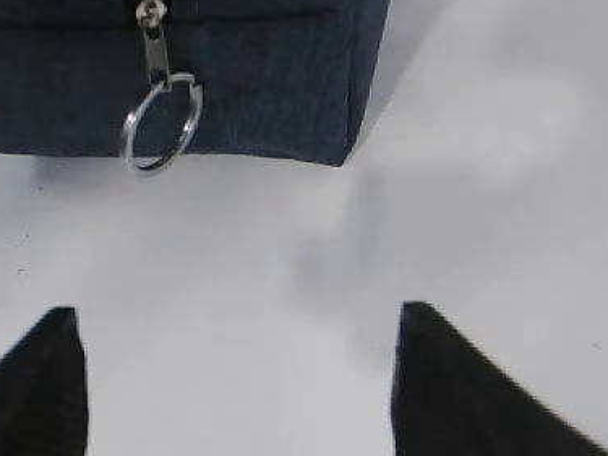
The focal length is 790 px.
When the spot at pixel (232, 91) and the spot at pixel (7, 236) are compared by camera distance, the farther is the spot at pixel (7, 236).
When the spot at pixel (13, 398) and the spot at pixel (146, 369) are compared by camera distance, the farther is the spot at pixel (146, 369).
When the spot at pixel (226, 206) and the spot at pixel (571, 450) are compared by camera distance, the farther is the spot at pixel (226, 206).
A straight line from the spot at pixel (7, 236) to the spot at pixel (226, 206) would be eight centimetres long.
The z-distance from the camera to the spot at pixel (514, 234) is twenty-six centimetres.
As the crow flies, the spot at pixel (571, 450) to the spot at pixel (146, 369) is eighteen centimetres.
